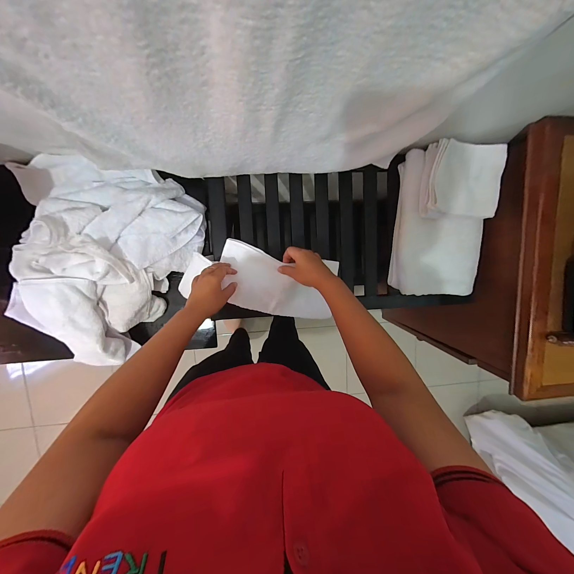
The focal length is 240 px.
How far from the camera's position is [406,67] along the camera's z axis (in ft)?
0.924

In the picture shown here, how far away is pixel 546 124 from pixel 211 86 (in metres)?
0.635

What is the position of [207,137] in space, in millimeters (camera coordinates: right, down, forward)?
(-128, -241, 393)

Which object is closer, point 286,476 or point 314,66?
point 286,476

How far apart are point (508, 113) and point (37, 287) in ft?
3.496

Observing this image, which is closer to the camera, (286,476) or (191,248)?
(286,476)

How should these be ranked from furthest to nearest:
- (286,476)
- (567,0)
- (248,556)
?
(567,0), (286,476), (248,556)

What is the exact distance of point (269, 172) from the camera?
1.796 feet

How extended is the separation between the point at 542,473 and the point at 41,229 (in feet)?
6.434

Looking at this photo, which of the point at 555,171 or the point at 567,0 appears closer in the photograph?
the point at 567,0

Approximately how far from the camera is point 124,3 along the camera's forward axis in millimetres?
182

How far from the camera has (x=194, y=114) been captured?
1.106 feet

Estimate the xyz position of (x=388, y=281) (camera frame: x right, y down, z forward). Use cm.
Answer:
(26.9, -1.5, 64.8)

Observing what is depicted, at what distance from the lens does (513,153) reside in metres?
0.546

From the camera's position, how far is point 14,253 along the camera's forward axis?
0.518 m

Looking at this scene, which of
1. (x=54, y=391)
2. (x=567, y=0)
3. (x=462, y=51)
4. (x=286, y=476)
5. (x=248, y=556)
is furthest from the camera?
(x=54, y=391)

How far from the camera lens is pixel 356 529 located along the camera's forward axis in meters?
0.156

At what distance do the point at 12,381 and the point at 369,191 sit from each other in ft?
7.120

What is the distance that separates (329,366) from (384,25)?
642mm

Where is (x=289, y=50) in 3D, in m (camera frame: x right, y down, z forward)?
(0.002, -0.223, 0.230)

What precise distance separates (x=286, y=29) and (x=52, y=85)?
26.4 centimetres

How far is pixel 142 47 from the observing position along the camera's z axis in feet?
0.717

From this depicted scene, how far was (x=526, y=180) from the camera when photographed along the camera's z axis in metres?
0.512
